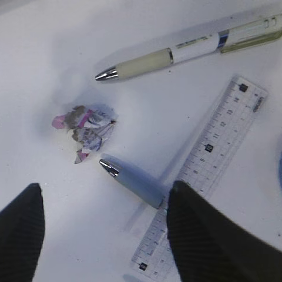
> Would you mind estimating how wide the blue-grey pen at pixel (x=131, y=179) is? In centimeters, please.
1.3
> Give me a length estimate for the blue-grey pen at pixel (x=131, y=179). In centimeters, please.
5.4
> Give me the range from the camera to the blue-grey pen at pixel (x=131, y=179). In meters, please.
0.214
